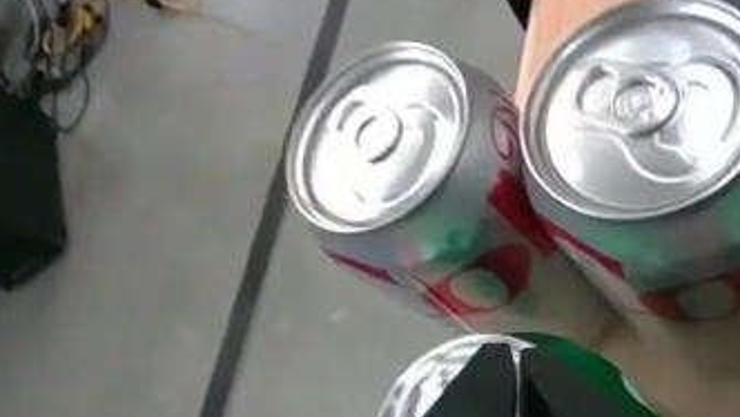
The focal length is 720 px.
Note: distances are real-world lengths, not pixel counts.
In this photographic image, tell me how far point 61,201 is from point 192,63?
0.593m

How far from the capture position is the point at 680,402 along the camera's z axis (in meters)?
0.224

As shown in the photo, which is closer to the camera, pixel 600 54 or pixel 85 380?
pixel 600 54

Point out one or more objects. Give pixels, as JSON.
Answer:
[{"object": "green can", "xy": [616, 391]}]

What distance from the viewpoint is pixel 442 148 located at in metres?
0.170

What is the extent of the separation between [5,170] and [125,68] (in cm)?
49.4

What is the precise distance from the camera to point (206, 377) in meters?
1.713

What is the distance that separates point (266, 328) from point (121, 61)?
1245 millimetres

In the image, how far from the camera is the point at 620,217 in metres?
0.138

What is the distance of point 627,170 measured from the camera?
14.1 cm

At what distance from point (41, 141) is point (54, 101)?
23.4 centimetres

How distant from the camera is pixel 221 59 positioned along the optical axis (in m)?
2.186

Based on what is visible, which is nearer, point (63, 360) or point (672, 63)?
point (672, 63)

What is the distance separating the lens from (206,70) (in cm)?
220.6

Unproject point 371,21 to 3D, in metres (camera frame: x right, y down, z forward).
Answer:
(0.009, -0.481, 1.902)

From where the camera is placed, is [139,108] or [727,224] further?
[139,108]

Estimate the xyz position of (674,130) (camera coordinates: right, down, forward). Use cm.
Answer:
(6.1, -1.6, 13.9)

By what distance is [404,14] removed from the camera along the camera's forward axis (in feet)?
6.039
